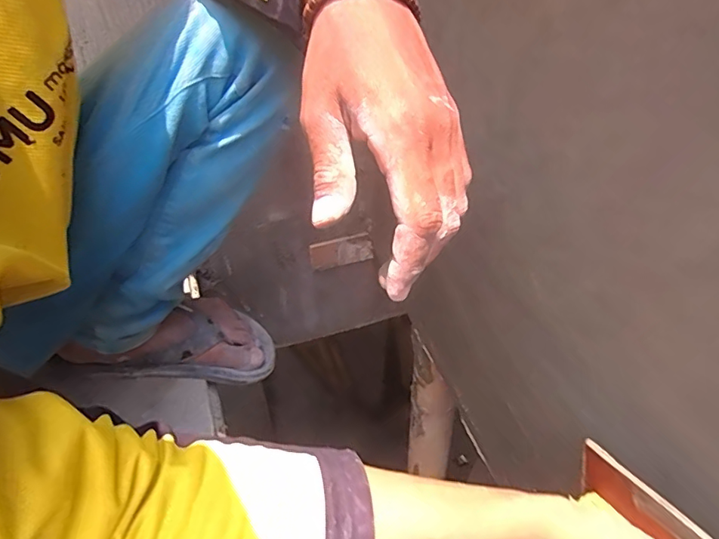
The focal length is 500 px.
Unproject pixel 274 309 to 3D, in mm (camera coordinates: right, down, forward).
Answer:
(-152, 71, 901)

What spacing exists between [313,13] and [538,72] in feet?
0.611

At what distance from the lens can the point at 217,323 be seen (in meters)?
0.622

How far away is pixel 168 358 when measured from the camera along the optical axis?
580 millimetres

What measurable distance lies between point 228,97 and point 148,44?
71mm

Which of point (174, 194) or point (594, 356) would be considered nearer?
point (594, 356)

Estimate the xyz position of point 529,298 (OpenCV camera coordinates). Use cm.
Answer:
(15.3, 2.6, 45.1)

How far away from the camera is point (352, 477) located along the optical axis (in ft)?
1.010

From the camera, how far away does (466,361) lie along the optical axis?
603mm

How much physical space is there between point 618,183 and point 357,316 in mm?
739

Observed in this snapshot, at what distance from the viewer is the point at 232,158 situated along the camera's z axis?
42.9 centimetres

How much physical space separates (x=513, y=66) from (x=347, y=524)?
339 mm

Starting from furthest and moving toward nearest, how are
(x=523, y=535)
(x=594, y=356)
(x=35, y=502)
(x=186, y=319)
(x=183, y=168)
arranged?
1. (x=186, y=319)
2. (x=183, y=168)
3. (x=594, y=356)
4. (x=523, y=535)
5. (x=35, y=502)

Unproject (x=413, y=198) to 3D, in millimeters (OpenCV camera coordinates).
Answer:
(25, -33, 235)

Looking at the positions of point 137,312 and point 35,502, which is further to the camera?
point 137,312

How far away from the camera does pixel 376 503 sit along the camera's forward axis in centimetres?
30.0

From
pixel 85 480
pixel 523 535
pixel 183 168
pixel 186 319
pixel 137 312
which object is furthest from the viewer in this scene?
pixel 186 319

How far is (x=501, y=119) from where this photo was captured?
1.363 ft

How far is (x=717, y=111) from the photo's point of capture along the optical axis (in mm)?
251

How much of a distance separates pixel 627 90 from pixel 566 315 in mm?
179

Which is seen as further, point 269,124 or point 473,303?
point 473,303

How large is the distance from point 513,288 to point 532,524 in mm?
230

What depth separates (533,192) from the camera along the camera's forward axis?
40.9 centimetres
